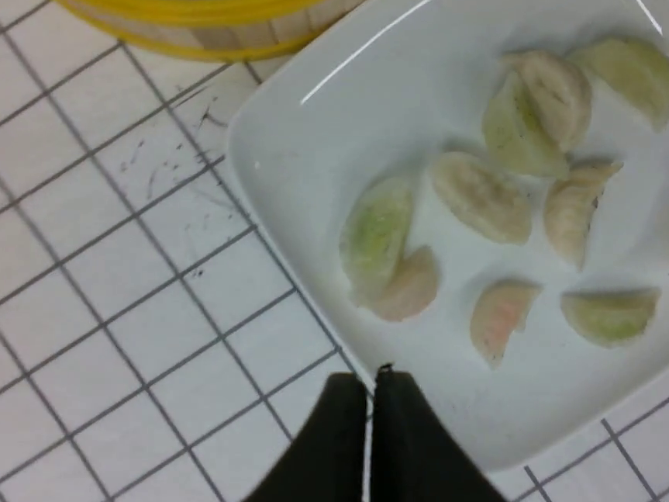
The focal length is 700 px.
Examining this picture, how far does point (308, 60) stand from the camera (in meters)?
0.35

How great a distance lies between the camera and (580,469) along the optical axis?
1.209 feet

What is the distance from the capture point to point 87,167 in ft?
1.21

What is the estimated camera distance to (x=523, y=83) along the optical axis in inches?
13.63

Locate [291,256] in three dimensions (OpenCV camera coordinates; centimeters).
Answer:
(-2.2, 0.3, 35.0)

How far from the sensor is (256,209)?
0.34 metres

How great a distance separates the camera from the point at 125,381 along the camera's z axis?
0.37m

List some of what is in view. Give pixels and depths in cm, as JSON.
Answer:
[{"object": "dumplings", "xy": [481, 198], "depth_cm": 34.4}]

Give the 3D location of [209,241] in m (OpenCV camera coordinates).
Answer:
(-0.065, -0.005, 0.367)

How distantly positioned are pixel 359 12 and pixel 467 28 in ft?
0.19

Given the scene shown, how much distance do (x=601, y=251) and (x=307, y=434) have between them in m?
0.31

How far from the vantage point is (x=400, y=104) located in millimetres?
362

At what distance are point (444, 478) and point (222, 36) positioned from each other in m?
0.28

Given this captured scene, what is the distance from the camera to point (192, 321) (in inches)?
14.47

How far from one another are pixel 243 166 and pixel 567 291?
0.18 m
